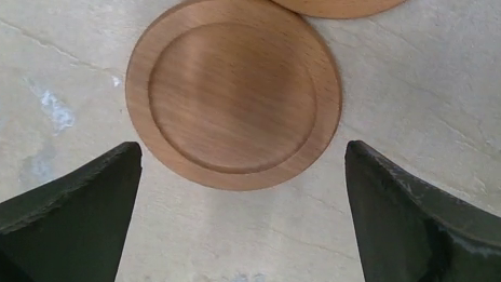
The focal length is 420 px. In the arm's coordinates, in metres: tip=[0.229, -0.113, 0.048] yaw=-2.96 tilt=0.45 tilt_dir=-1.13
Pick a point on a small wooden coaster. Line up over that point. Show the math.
Small wooden coaster: at (234, 91)
Going straight down, the gripper lands at: (254, 112)
Gap right in the picture ≈ -0.009 m
Gap up in the picture ≈ 0.009 m
Picture right, in the arm's axes = (cos(yaw), sin(yaw)) = (cos(-2.96), sin(-2.96)) = (-0.984, -0.181)
Picture up, in the arm's axes = (-sin(yaw), cos(yaw)) = (0.181, -0.984)
Move = gap right × picture right + gap up × picture up = -0.009 × (-0.984, -0.181) + 0.009 × (0.181, -0.984) = (0.010, -0.007) m
Target = tip + move = (0.229, -0.113) + (0.010, -0.007) = (0.239, -0.120) m
Length of the move = √(0.010² + (-0.007)²) = 0.012 m
Lined up before the move (within 0.02 m)? 0.012 < 0.02, so yes
